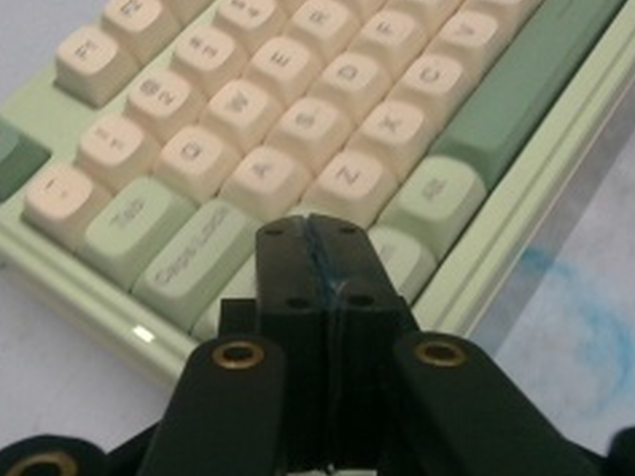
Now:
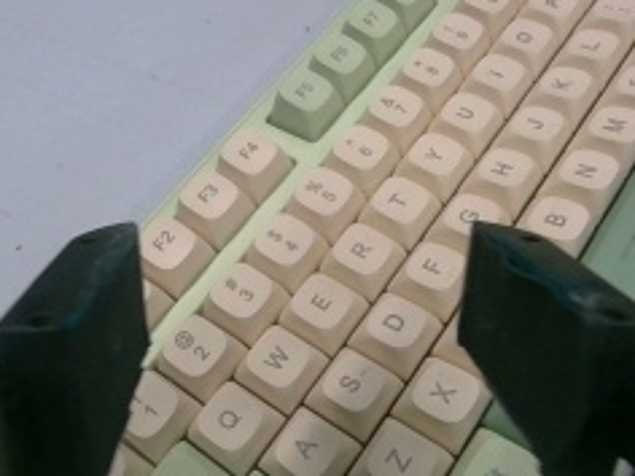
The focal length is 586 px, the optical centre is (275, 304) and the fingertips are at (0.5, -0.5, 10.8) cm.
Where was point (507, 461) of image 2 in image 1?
[445, 172]
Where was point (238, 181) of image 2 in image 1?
out of view
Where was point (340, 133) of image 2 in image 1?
out of view
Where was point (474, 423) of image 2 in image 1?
[419, 153]
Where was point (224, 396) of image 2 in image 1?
[182, 138]
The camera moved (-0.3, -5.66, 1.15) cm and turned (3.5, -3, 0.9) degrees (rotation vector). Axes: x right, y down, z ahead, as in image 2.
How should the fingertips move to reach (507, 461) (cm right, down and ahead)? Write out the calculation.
Same point in image 1: (445, 172)
Lens distortion: small
Corrected for the turn = (445, 172) rotated by (-3.5, 3, -0.9) degrees = (475, 204)
Shift in y = 204 - 461 = -257 px
Pixels from centre = 204 - 304 = -100 px
Depth = (focal length · move down - pixels from centre · move ahead) / shift = (586 · (-5.66) - (-100) · 1.15) / (-257) = (-3316.76 - (-115)) / (-257) = -3201.76 / (-257) = 12.5 cm
Right of the camera = (x - centre x) · depth / focal length = (507 - 275) · 12.5 / 586 = 4.9 cm
Down from the camera = (y - centre y) · depth / focal length = (461 - 304) · 12.5 / 586 = 3.3 cm
Offset = (right, down, depth) - fingertips = (4.9, 3.3, 12.5) - (0.5, -0.5, 10.8) = (4.4, 3.8, 1.7) cm
If I closed now, would that point be between the fingertips? no
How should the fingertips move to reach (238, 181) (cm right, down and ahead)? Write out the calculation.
Same point in image 1: out of view, so can't triangulate
Estimated depth ≈ 17.3 cm
Right of the camera = (x - centre x) · depth / focal length = (238 - 275) · 17.3 / 586 = -1.1 cm
Down from the camera = (y - centre y) · depth / focal length = (181 - 304) · 17.3 / 586 = -3.6 cm
Offset = (right, down, depth) - fingertips = (-1.1, -3.6, 17.3) - (0.5, -0.5, 10.8) = (-1.6, -3.1, 6.5) cm
If I closed now, would that point be between the fingertips? no
